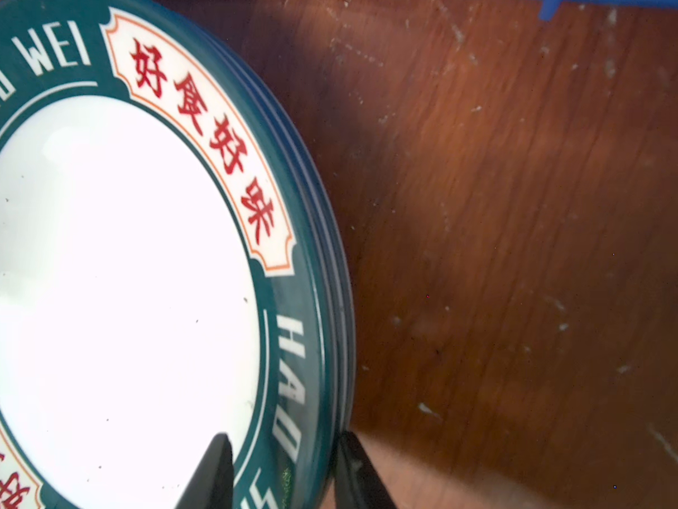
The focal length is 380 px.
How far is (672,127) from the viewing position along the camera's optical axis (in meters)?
0.096

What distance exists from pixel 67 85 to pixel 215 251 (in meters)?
0.074

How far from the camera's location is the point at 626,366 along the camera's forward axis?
10.4cm

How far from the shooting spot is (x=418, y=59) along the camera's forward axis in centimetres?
10.8

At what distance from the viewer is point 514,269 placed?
10.8 centimetres

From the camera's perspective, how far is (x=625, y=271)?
102 millimetres

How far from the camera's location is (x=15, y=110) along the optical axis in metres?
0.120

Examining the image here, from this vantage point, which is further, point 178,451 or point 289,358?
point 178,451

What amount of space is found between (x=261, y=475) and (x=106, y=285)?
0.082 m

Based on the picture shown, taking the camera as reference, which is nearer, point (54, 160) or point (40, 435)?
point (54, 160)

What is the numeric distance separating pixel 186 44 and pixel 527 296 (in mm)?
106

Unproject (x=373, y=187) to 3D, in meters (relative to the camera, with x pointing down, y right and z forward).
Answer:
(-0.019, 0.009, 0.115)

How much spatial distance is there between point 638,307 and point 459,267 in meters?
0.040

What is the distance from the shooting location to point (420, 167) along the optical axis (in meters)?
0.111

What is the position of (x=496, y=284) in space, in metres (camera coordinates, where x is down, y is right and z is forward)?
(0.007, 0.041, 0.110)

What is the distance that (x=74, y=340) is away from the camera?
5.46 inches

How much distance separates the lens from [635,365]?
0.340 feet

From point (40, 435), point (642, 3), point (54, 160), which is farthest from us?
point (40, 435)

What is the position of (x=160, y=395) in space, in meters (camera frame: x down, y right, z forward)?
(0.047, -0.064, 0.127)

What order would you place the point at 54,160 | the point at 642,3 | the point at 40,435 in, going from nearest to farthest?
the point at 642,3 → the point at 54,160 → the point at 40,435

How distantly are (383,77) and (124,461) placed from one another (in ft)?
0.515

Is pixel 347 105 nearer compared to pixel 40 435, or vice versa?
pixel 347 105
